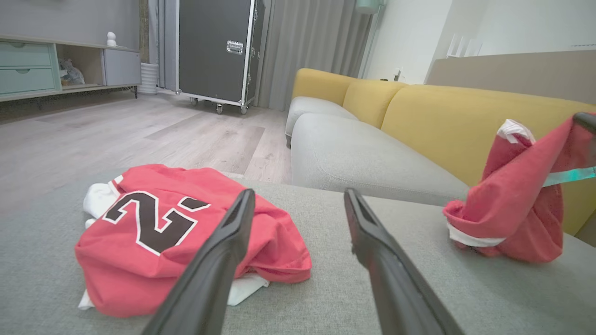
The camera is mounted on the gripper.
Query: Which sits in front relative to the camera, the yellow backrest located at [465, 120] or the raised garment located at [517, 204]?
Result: raised garment
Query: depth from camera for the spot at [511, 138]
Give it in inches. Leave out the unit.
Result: 10.1
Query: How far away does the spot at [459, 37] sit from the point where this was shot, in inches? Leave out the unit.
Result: 62.7
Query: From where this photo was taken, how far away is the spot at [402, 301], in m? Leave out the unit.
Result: 0.060
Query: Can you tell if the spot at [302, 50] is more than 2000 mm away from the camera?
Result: yes
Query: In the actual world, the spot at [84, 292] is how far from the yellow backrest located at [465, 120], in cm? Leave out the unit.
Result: 114.3
